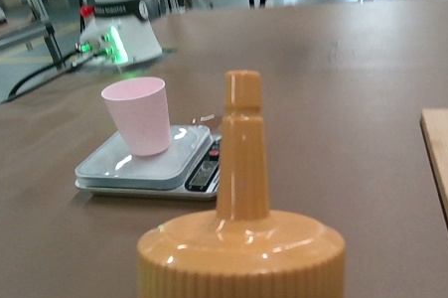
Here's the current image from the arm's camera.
left or right: which way does the cup go to reach the bottle?
Answer:
right
Please say whether the cup is narrow enough for gripper fingers that open to 2 inches.
Answer:
no
Toward the cup: does the bottle go closer to the camera or farther from the camera?
Answer:
farther
